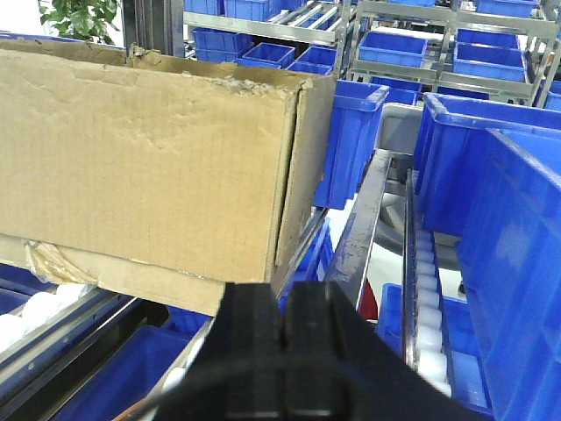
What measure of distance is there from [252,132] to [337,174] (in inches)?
13.73

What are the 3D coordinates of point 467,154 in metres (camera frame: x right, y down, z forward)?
(0.250, -0.056, 0.584)

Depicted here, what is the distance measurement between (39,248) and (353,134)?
1.354 ft

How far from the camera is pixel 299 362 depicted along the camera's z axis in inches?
3.29

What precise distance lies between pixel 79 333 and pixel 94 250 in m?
0.081

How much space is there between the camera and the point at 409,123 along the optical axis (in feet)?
3.660

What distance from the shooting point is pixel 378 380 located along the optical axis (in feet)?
0.246

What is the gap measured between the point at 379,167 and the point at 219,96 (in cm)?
62.8

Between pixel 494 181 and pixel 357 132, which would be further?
pixel 357 132

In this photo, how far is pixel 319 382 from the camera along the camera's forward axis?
0.077 meters

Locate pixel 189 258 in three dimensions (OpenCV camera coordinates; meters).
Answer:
(-0.072, 0.049, 0.343)

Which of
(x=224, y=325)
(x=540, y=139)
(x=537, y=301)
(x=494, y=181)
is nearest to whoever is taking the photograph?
(x=224, y=325)

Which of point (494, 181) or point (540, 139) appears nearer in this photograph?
point (494, 181)

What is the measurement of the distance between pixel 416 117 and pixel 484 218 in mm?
684

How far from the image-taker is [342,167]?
631mm

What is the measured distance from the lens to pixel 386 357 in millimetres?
82

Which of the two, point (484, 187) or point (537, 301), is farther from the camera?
point (484, 187)

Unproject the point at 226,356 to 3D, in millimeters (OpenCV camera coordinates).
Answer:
(-11, 31, 85)

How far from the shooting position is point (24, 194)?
35.7 cm

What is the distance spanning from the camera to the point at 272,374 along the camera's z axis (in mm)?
80

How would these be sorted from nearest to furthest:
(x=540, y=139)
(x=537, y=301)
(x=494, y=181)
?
1. (x=537, y=301)
2. (x=494, y=181)
3. (x=540, y=139)

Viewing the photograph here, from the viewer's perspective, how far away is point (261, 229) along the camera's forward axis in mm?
324

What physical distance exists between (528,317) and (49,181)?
1.205 ft
